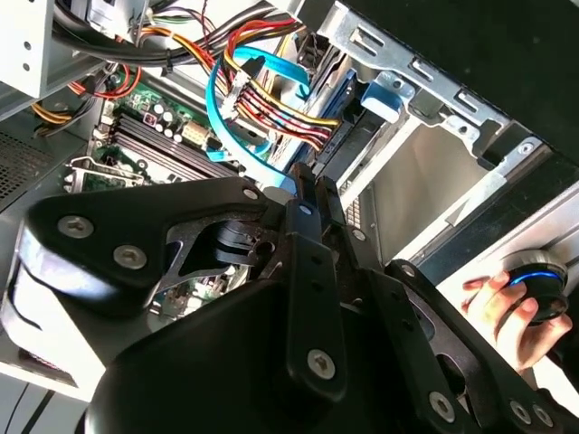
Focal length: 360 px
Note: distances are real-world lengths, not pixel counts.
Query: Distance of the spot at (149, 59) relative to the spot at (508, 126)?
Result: Approximately 22.4 centimetres.
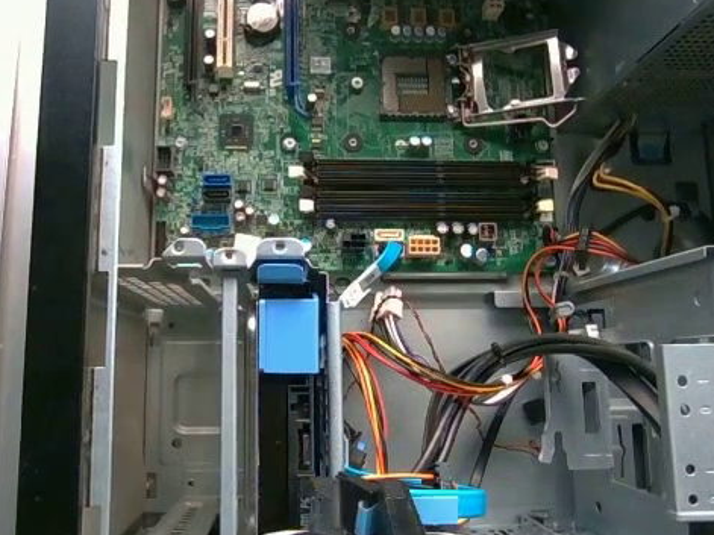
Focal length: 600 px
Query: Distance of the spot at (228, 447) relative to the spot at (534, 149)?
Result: Approximately 27.8 centimetres.
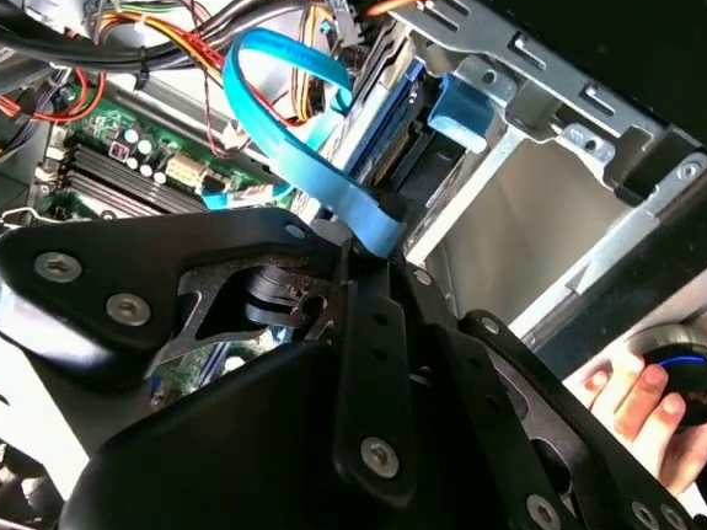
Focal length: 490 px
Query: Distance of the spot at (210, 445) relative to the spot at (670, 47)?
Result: Approximately 12.3 centimetres.
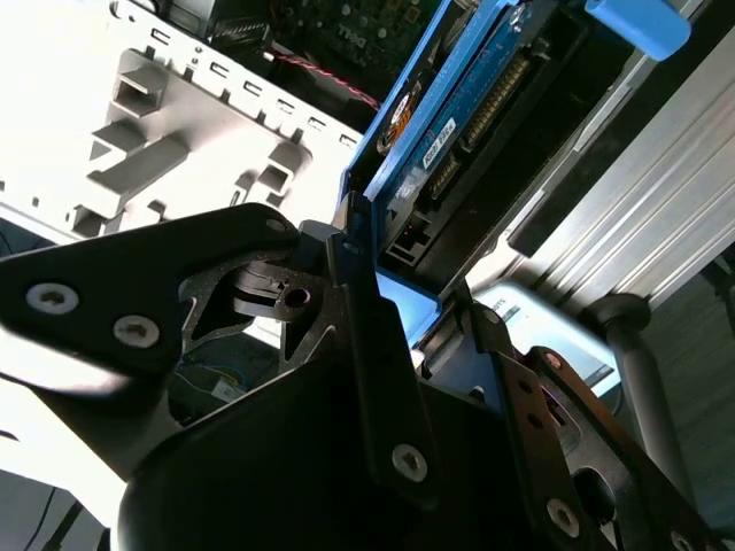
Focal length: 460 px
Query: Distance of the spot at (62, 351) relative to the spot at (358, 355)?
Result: Approximately 4.5 centimetres.
